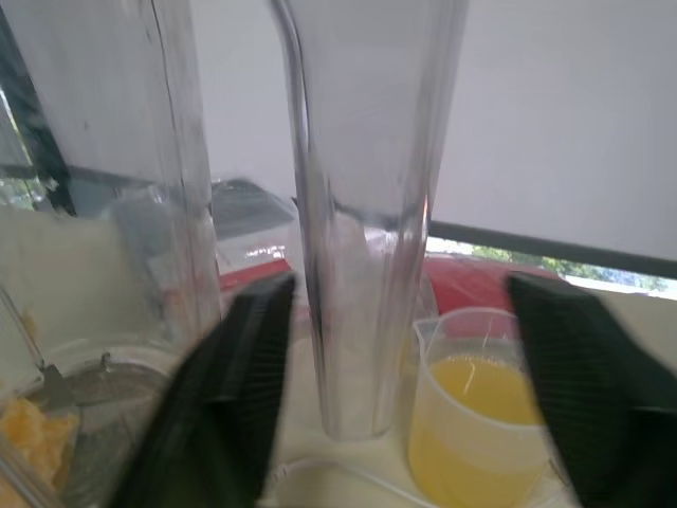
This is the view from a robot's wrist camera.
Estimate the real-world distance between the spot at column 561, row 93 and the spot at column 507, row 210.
17.3 centimeters.
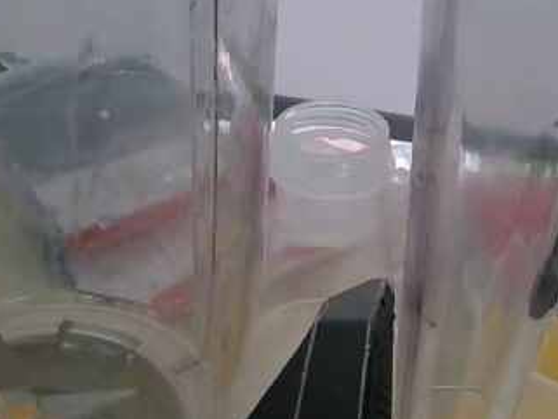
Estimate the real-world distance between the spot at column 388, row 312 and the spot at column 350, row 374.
1.0 centimeters.
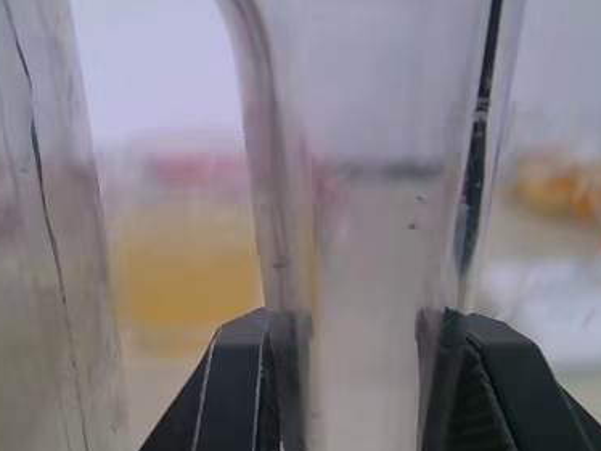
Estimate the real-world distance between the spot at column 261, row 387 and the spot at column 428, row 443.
2.6 centimeters.
